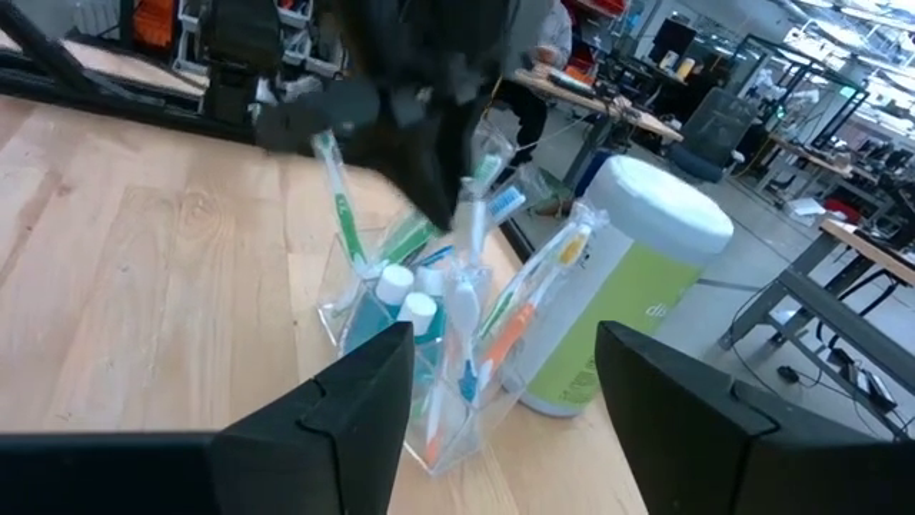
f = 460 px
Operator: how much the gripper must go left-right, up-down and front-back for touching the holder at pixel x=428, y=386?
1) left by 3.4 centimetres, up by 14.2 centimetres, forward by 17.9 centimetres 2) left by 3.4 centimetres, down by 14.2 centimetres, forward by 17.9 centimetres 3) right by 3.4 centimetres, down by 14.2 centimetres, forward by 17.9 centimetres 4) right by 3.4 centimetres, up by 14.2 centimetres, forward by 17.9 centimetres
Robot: 2
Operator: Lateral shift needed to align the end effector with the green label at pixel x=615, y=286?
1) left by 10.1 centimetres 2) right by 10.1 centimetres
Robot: 2
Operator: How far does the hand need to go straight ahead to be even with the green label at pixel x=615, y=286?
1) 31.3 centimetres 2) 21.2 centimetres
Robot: 2
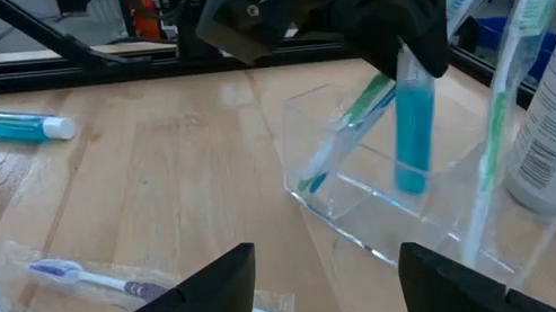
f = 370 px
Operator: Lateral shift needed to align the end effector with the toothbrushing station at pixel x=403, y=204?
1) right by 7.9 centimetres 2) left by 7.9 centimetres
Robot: 1
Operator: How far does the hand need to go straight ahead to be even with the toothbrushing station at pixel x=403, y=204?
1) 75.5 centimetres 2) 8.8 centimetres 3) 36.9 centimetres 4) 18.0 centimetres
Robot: 4
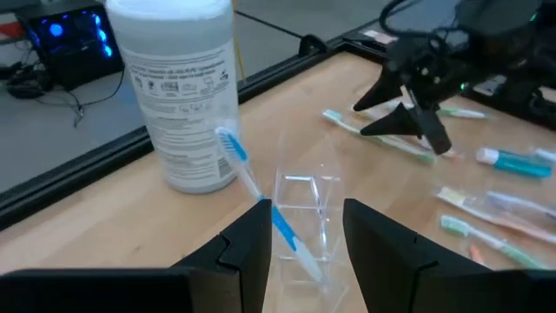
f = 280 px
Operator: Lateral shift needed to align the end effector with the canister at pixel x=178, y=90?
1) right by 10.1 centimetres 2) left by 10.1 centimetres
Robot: 2
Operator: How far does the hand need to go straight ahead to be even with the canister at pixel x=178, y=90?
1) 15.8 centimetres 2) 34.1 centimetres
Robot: 1
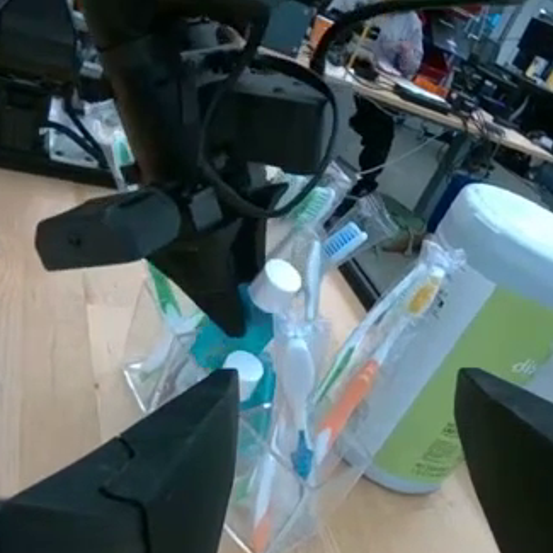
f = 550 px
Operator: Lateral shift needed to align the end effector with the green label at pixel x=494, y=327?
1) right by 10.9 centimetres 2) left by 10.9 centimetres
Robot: 1
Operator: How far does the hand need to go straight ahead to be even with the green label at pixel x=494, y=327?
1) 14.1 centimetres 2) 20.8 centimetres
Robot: 2
